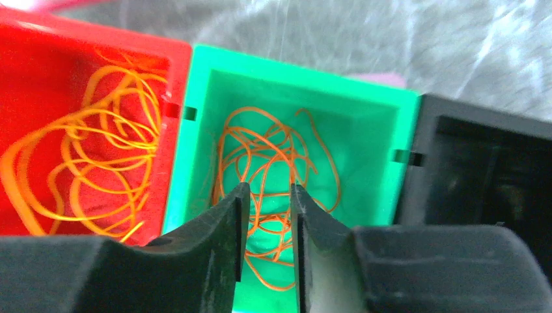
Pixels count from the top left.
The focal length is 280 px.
Please say which is farther from the gripper's fingertips: the red bin seen at column 40, row 39 or the black bin seen at column 482, row 163. the black bin
would sliding the gripper to the right take it further from the green bin seen at column 372, row 105? True or false? false
For the green bin seen at column 372, row 105 to reach the black bin seen at column 482, row 163, which depth direction relative to the camera is needed: farther or closer? farther
